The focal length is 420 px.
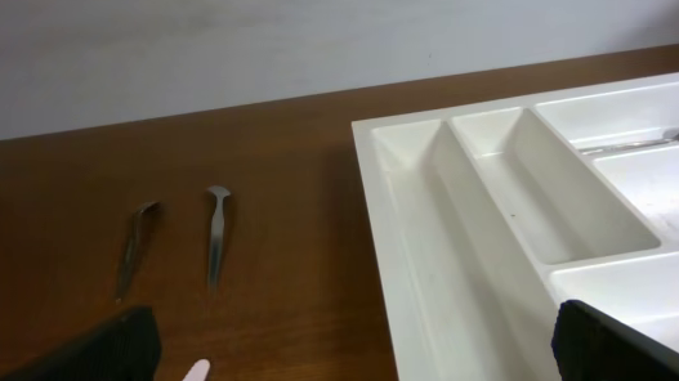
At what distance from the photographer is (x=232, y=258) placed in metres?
0.356

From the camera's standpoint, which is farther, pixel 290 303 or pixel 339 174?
pixel 339 174

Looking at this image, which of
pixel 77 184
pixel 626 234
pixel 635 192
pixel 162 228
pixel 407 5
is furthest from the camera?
pixel 407 5

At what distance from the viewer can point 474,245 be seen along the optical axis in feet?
1.086

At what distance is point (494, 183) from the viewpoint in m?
0.397

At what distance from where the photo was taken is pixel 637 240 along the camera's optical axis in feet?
0.888

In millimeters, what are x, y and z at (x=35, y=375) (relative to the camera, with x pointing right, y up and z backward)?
(-46, -28, -66)

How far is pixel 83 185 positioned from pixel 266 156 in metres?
0.209

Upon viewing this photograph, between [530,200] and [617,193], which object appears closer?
[617,193]

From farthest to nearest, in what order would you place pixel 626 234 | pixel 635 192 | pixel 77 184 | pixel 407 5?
pixel 407 5
pixel 77 184
pixel 635 192
pixel 626 234

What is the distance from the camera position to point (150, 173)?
1.606 feet

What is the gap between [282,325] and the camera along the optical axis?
29.5cm

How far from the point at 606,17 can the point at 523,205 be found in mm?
386

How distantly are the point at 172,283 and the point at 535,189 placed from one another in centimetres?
32.6

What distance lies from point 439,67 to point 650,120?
274 mm

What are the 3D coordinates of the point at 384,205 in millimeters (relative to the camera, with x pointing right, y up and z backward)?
(33, -11, -306)

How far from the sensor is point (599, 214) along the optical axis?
12.13 inches

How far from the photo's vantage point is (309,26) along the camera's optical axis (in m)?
0.549

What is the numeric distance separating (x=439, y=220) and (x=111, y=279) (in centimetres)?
28.0

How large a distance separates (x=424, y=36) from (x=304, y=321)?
0.431m

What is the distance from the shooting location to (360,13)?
1.780 feet

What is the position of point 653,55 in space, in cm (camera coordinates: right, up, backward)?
(44.8, 19.2, -56.3)

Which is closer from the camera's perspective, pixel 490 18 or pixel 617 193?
pixel 617 193
